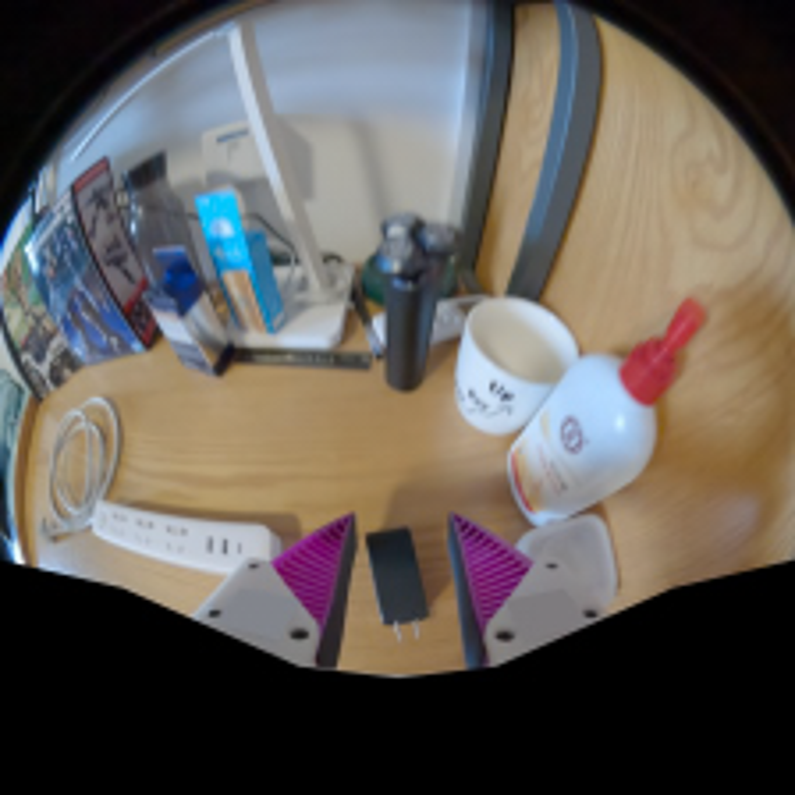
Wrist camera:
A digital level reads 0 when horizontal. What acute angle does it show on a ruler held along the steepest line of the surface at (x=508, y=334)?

16°

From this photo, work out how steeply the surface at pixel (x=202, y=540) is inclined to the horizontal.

4°

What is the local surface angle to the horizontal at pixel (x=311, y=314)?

7°

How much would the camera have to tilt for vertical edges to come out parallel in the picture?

56°

